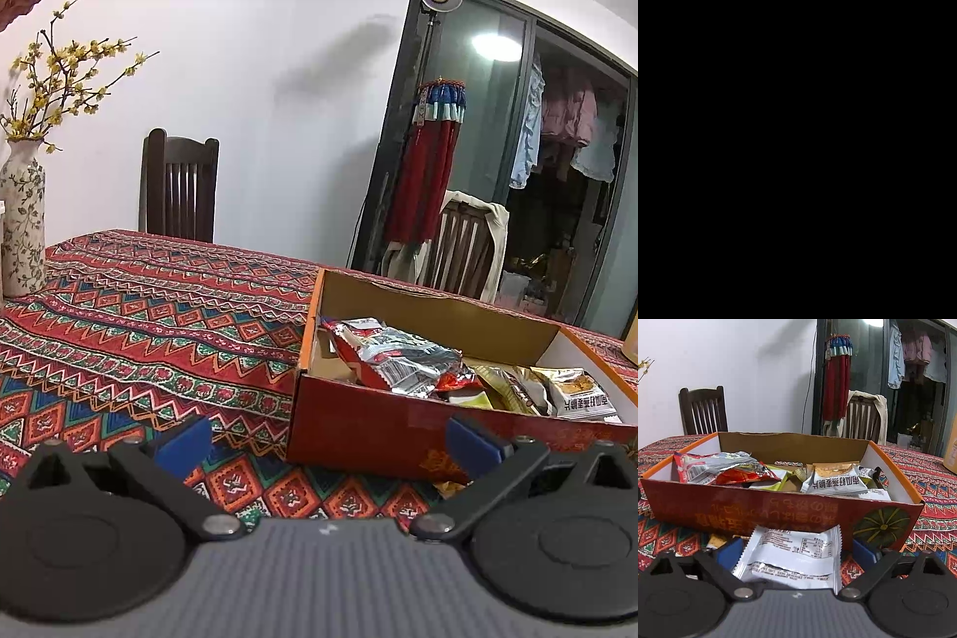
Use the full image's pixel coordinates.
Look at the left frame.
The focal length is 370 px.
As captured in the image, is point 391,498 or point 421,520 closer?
point 421,520

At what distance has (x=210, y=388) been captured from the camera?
0.279m

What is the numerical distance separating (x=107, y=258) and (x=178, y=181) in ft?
1.547

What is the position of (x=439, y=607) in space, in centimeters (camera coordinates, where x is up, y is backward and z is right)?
(-4.0, -3.7, 1.7)

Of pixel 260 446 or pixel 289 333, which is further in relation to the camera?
pixel 289 333

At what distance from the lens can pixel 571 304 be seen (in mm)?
2792

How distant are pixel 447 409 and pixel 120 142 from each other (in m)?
0.779

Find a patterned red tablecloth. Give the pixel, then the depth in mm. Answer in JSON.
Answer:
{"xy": [115, 319], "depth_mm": 343}

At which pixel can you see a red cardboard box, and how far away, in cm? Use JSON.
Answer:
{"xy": [374, 422], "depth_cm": 20.3}

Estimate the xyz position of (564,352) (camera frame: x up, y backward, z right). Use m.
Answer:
(-0.040, -0.382, 0.307)

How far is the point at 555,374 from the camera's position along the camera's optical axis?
0.284 metres

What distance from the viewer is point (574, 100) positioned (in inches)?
77.52

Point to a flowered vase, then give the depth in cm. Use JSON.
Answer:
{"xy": [23, 221], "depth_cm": 31.3}

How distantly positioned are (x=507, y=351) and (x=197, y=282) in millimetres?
421

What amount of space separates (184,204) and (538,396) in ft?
3.234

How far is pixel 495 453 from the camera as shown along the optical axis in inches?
3.58

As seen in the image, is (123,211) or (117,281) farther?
(123,211)

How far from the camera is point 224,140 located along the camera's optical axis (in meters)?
1.206

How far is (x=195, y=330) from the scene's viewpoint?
0.358 meters

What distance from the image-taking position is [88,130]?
1.686ft
